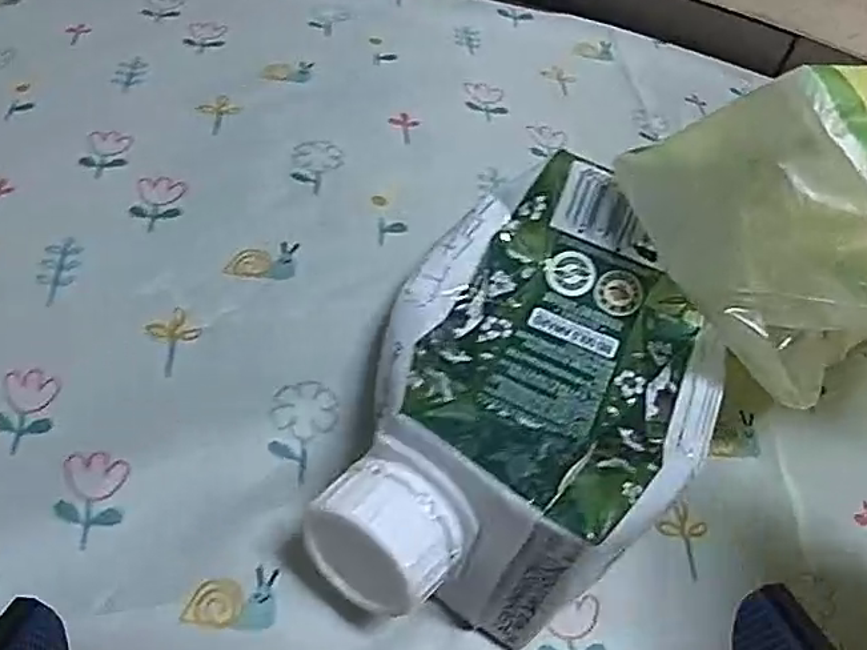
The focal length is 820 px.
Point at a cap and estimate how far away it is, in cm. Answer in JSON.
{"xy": [386, 534], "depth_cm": 13.9}
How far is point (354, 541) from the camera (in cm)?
14.3
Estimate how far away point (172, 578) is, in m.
0.164
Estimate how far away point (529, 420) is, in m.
0.149
